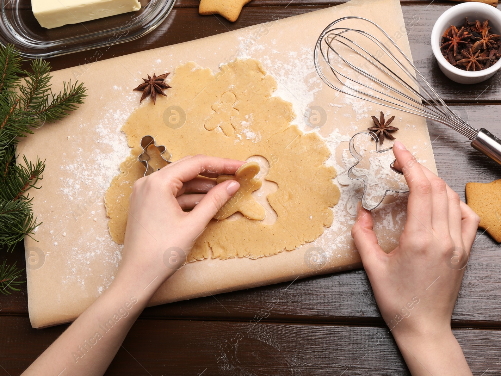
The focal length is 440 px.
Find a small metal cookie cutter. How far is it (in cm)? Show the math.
Pixel: (365, 176)
Edge pixels: (359, 132), (377, 206)
Size in the image = √((377 − 359)² + (206 − 132)²) = 76 px
Actual size ≈ 6.2 cm
Distance from the camera = focal length × actual size ÷ size in the image = 440 × 6.2 ÷ 76 = 35.9 cm
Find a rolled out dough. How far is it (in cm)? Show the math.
Pixel: (240, 142)
Edge pixels: (143, 103), (331, 221)
Size in the image = √((331 − 143)² + (221 − 103)²) = 222 px
Actual size ≈ 18.9 cm
Distance from the camera = focal length × actual size ÷ size in the image = 440 × 18.9 ÷ 222 = 37.5 cm
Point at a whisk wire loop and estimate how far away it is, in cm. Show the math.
Pixel: (388, 93)
Edge pixels: (320, 36), (476, 134)
Size in the image = √((476 − 320)² + (134 − 36)²) = 184 px
Actual size ≈ 15.9 cm
Distance from the camera = focal length × actual size ÷ size in the image = 440 × 15.9 ÷ 184 = 38.0 cm
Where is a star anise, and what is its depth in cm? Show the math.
Pixel: (153, 86)
Edge pixels: (140, 99), (170, 72)
Size in the image = √((170 − 140)² + (99 − 72)²) = 40 px
Actual size ≈ 3.6 cm
Distance from the camera = focal length × actual size ÷ size in the image = 440 × 3.6 ÷ 40 = 39.6 cm
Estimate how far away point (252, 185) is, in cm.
36.5
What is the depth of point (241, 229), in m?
0.364
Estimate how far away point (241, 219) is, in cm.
36.6
